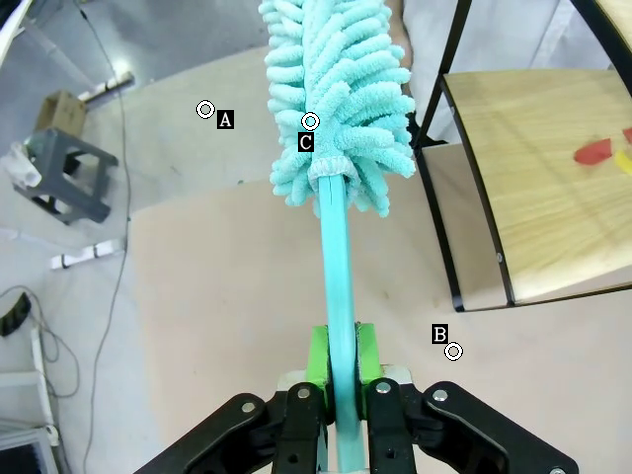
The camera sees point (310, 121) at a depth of 120 millimeters.
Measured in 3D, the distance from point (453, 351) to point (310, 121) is 347 millimeters.
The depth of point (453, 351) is 381 millimeters.
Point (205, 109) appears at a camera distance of 1551 millimeters.
